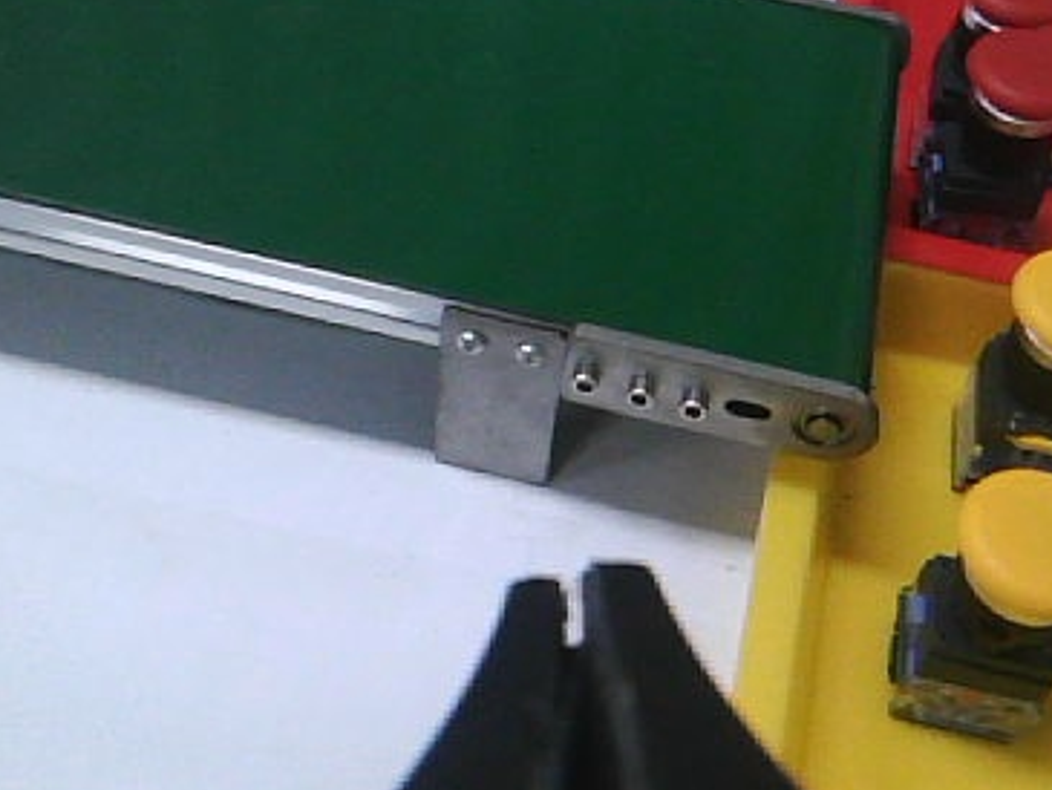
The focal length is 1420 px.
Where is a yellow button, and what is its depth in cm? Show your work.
Location: (1041, 546)
Edge pixels: (1043, 474), (1043, 624)
Apparent span = 624 - 474 = 150 px
Physical span ≈ 3.6 cm
Depth = focal length · physical span / apparent span = 1420 · 3.6 / 150 = 34.1 cm
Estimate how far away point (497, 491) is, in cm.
40.5
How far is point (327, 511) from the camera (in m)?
0.396
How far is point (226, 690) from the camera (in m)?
0.359
